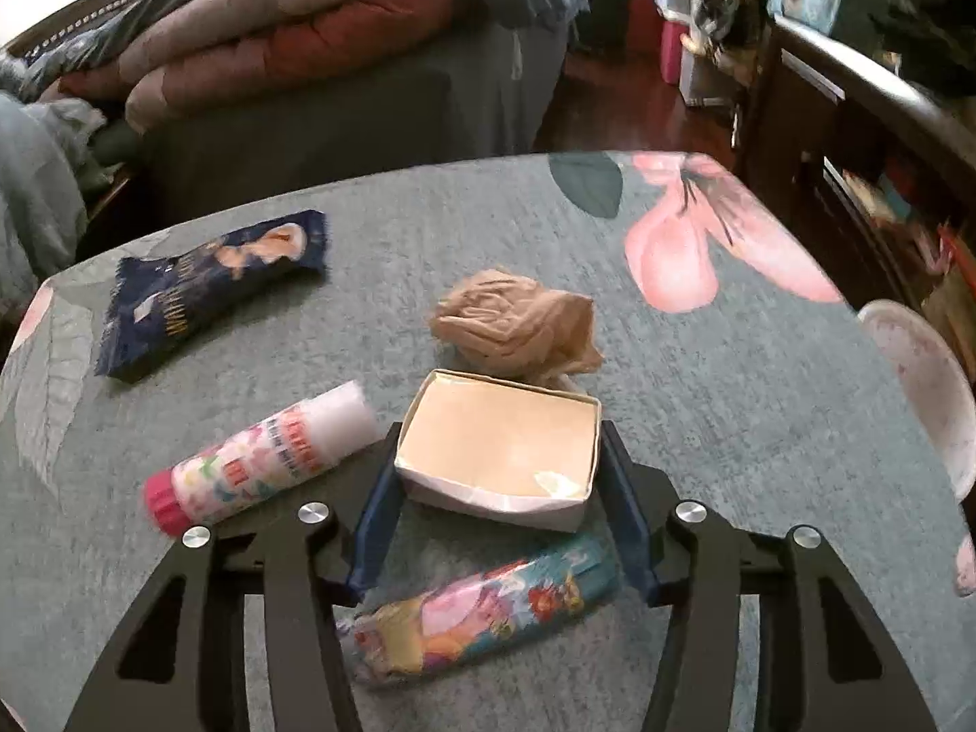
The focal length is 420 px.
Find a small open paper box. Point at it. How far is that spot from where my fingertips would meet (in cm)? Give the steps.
Where the fingertips would meet: pixel (499, 432), depth ≈ 13.1 cm
Small open paper box: pixel (501, 449), depth ≈ 10.4 cm
Ahead = object depth − fingertip depth = 10.4 − 13.1 = -2.7 cm
Right of the fingertips ≈ 0.1 cm
Down from the fingertips ≈ -0.2 cm
Distance = √(ahead² + right² + down²) = √((-2.7)² + 0.1² + (-0.2)²) = 2.7 cm
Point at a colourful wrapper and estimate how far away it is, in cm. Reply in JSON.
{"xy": [487, 604], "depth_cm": 9.0}
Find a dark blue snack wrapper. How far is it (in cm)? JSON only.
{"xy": [208, 287], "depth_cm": 15.2}
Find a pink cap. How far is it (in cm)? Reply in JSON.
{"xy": [167, 503], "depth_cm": 8.9}
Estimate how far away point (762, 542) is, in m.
0.067
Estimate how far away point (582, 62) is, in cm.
204.2
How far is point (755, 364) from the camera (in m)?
0.149
